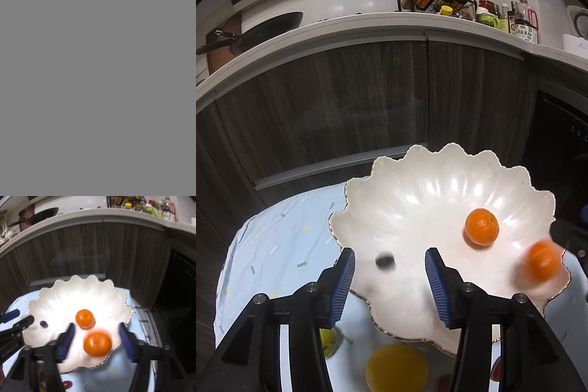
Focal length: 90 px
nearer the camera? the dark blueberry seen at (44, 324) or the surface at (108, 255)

The dark blueberry seen at (44, 324)

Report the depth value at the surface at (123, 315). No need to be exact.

Around 20 cm

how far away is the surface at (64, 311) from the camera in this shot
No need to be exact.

Around 28 cm

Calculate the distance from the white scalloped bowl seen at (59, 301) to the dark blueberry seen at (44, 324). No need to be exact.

Around 10 cm

